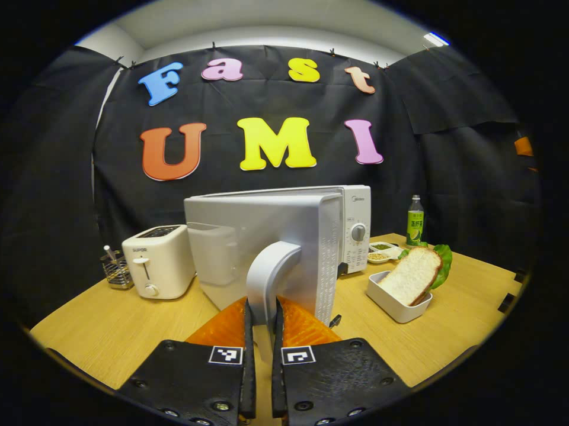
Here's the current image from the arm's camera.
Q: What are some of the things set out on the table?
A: microwave, toaster, bread, bottle, wire holder
Q: When you look at this picture and think about how far things are from the camera, which would you say is nearer, the green bottle @ x=415, y=222 or the white microwave @ x=357, y=228?
A: The white microwave
Q: What's the depth to the white toaster @ x=159, y=262, in mm?
A: ~305 millimeters
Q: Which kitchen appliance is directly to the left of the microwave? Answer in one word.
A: Toaster
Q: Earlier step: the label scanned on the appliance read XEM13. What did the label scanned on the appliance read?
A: The label read XEM13.
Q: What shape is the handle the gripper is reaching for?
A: It is a curved, arch-like shape.
Q: Which is nearer to us in this shot, the point @ x=392, y=305 or the small divided dish @ x=382, y=251?
A: The point @ x=392, y=305
Q: Point x=230, y=313 — depth, in mm?
A: ~104 millimeters
